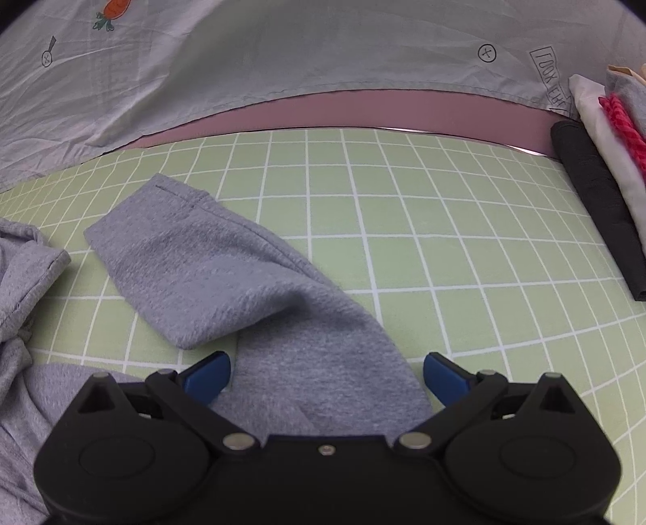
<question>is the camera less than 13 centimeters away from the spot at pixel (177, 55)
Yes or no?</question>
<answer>No.</answer>
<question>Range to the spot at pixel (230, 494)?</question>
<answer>4.0 centimeters.</answer>
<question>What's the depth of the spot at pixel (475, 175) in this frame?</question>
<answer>27.4 centimeters.</answer>
